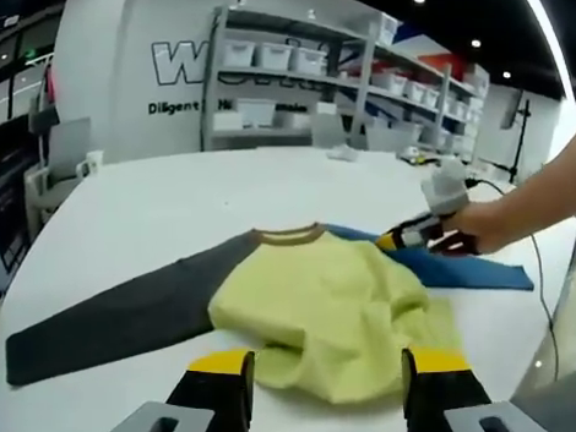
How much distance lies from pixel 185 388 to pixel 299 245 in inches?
14.06

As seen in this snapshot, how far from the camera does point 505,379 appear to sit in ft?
0.564

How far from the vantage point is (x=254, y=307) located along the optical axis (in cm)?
28.8

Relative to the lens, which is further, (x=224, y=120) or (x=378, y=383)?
(x=224, y=120)

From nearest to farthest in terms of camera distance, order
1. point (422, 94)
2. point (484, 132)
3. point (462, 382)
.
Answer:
point (462, 382)
point (422, 94)
point (484, 132)

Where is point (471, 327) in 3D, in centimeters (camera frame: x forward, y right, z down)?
(25.7, 23.7, 14.7)

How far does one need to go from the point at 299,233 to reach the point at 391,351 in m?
0.287

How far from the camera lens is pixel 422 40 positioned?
10.590 feet

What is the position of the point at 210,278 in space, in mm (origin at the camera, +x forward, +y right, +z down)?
(336, -108, 82)

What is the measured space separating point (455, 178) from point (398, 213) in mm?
286

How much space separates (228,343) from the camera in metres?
0.244

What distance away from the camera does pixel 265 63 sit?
200.8cm

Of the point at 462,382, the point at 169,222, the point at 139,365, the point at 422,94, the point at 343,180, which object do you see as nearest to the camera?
the point at 462,382

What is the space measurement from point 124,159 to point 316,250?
2.616m

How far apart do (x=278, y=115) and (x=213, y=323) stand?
105.17 inches

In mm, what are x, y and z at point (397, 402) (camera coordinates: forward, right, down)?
(180, 95, 174)

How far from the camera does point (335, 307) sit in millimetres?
297

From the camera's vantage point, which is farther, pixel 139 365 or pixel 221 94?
pixel 221 94

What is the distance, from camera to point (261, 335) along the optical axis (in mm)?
244

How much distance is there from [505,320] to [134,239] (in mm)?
626

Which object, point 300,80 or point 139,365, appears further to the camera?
point 300,80

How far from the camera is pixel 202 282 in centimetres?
32.7

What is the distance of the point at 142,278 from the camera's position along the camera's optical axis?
32.2cm
